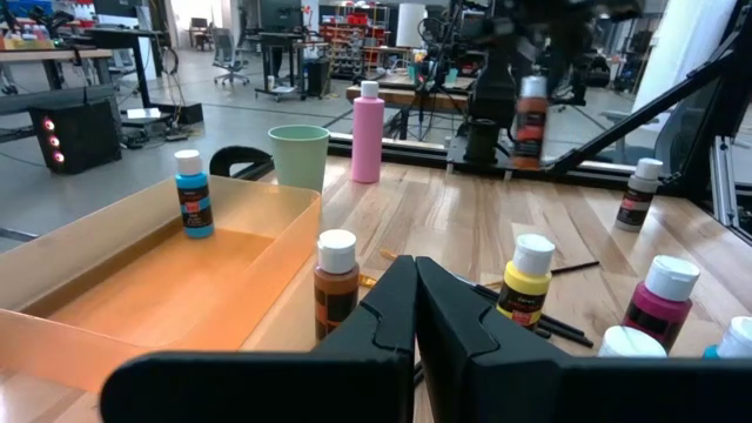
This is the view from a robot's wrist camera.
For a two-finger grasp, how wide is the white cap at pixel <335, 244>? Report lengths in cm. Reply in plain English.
Side to side, the width of the white cap at pixel <335, 244> is about 2.5 centimetres.
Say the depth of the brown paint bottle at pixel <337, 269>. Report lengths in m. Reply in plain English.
The brown paint bottle at pixel <337, 269> lies at roughly 0.265 metres from the camera.
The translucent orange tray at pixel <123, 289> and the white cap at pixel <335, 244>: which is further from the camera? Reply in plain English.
Of the translucent orange tray at pixel <123, 289> and the white cap at pixel <335, 244>, the one farther from the camera is the translucent orange tray.
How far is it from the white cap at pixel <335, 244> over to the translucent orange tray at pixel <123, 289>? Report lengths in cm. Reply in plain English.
The vector from the white cap at pixel <335, 244> to the translucent orange tray at pixel <123, 289> has a length of 22.0 centimetres.
